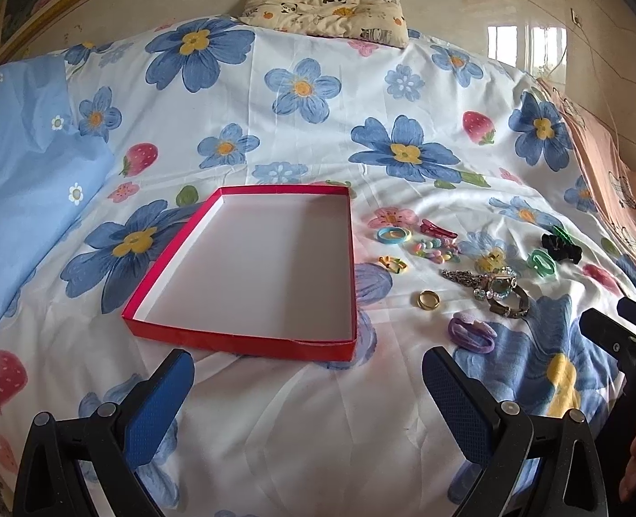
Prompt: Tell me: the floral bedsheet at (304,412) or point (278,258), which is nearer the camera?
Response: floral bedsheet at (304,412)

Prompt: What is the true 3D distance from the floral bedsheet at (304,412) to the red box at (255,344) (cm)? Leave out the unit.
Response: 6.3

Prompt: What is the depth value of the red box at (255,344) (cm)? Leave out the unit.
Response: 20.0

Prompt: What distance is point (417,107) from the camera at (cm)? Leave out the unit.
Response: 62.5

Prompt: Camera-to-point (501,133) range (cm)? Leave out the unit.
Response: 63.4

